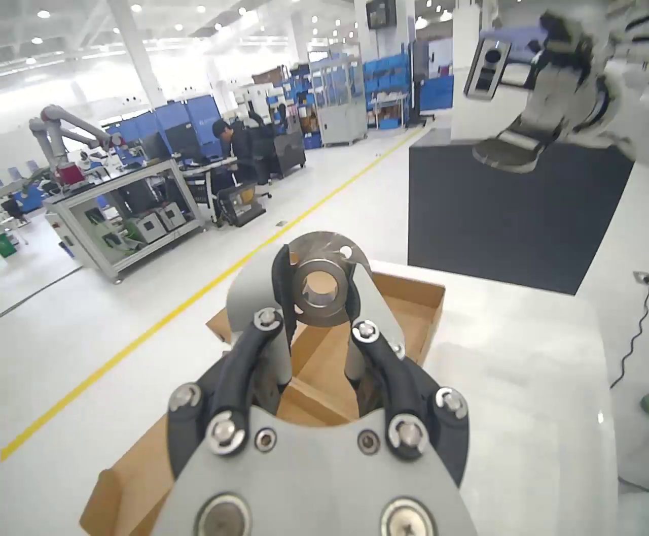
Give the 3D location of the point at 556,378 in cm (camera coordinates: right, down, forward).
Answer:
(39.8, 17.7, 37.1)

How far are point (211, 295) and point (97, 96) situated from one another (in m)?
6.231

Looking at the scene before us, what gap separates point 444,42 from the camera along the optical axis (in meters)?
4.976

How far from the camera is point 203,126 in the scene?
5017 millimetres

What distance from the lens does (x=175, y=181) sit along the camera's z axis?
282.6 centimetres

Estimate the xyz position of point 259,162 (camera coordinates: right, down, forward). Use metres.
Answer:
(-0.965, -1.834, 4.061)

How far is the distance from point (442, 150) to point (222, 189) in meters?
2.810

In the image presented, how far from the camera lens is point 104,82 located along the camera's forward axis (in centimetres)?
480.8

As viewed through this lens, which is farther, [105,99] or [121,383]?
[105,99]

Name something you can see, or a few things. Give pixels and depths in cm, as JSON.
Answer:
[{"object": "round silver metal flange", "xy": [324, 312], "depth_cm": 12.9}]

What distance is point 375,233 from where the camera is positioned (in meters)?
2.277

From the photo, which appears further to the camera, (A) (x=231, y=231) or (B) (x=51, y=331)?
(A) (x=231, y=231)

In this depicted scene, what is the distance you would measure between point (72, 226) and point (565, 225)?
3.464 metres

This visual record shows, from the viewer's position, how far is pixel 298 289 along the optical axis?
0.413 ft

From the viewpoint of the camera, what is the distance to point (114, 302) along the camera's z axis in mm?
2234

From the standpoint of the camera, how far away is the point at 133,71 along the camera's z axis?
5035 millimetres

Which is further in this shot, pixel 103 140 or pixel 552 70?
pixel 103 140

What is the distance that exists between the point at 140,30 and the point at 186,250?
19.624 ft
